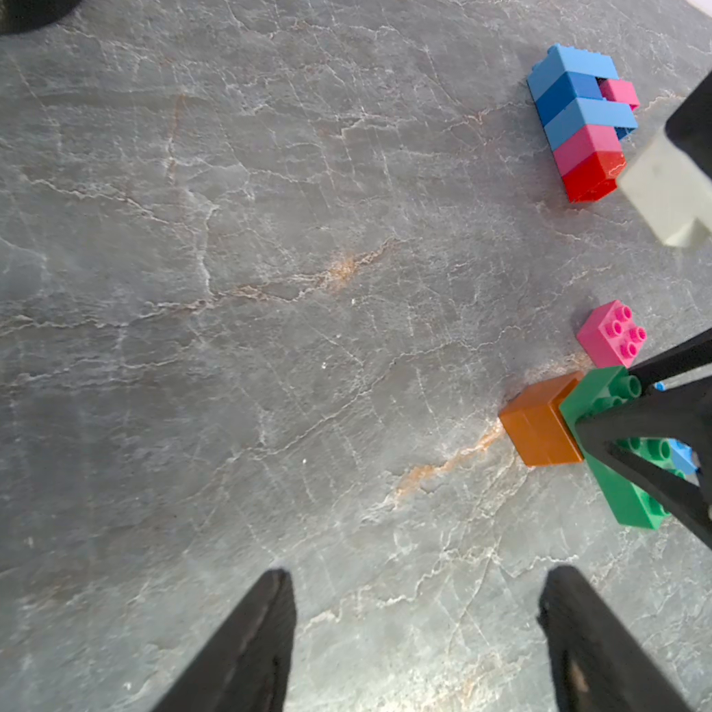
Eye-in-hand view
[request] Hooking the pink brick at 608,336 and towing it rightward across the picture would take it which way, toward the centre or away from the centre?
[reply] Away from the centre
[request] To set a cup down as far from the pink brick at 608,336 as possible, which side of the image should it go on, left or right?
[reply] Left
